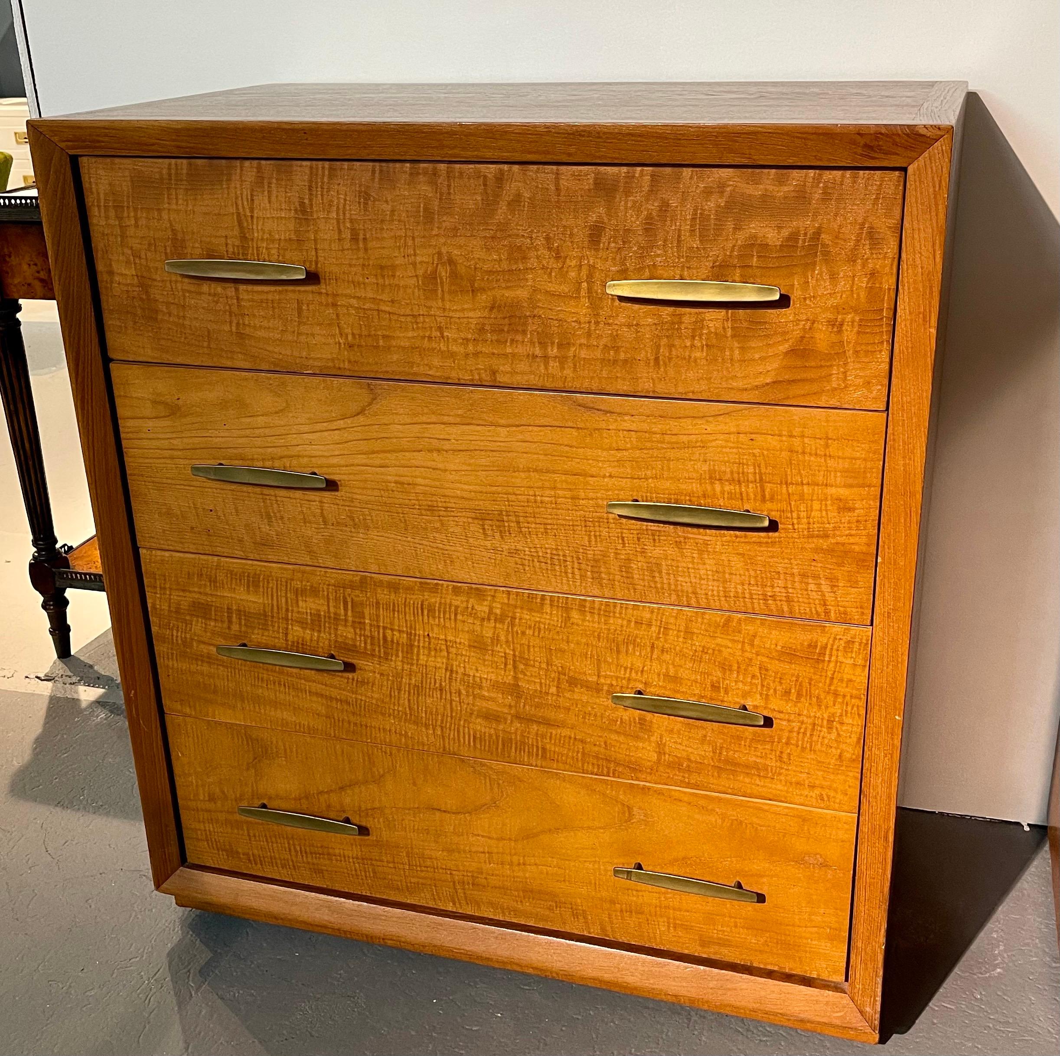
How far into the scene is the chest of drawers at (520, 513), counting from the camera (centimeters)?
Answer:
~188.0 cm
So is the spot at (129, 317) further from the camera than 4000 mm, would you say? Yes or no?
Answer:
no
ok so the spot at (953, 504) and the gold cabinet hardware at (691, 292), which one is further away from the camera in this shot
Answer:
the spot at (953, 504)
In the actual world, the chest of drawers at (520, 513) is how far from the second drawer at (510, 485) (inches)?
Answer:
~1.3 in
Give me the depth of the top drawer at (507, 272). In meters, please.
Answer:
~1.783 m
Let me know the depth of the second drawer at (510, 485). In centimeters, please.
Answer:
~186.8 cm
